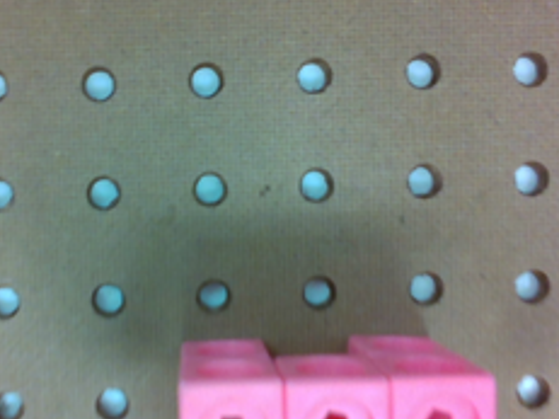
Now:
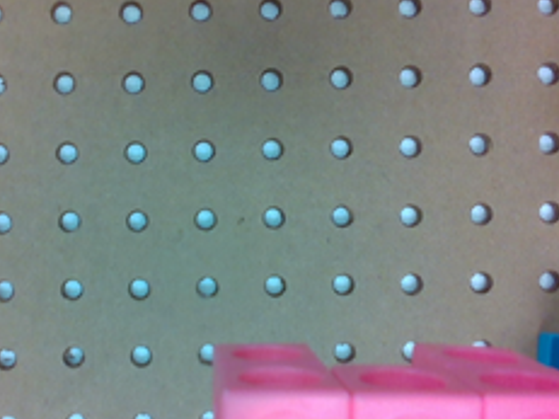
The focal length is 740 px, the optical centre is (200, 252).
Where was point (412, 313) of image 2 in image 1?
[533, 332]
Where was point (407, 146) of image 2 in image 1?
[526, 70]
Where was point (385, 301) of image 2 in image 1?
[492, 314]
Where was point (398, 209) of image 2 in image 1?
[512, 170]
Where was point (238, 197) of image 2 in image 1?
[261, 154]
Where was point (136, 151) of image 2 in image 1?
[100, 83]
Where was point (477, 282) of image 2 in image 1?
out of view
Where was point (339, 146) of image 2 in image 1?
[420, 71]
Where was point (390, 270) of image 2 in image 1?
[500, 265]
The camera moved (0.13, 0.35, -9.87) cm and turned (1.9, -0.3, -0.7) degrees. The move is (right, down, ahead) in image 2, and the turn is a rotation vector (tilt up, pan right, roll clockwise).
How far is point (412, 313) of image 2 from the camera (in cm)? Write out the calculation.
Same point in image 1: (533, 332)
Lens distortion: small
With the camera's turn undone = (533, 332) rotated by (-1.9, 0.3, 0.7) degrees = (538, 361)
Disparity in x = 538 - 412 = 126 px
Pixels from centre = 538 - 200 = 338 px
Depth = (focal length · move right - pixels from centre · move ahead) / disparity = (740 · 0.13 - 338 · (-9.87)) / 126 = (96.2 - (-3336.06)) / 126 = 3432.26 / 126 = 27.2 cm
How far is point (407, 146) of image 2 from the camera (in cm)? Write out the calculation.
Same point in image 1: (526, 70)
Lens distortion: small
With the camera's turn undone = (526, 70) rotated by (-1.9, 0.3, 0.7) degrees = (530, 99)
Disparity in x = 530 - 407 = 123 px
Pixels from centre = 530 - 200 = 330 px
Depth = (focal length · move right - pixels from centre · move ahead) / disparity = (740 · 0.13 - 330 · (-9.87)) / 123 = (96.2 - (-3257.1)) / 123 = 3353.3 / 123 = 27.3 cm
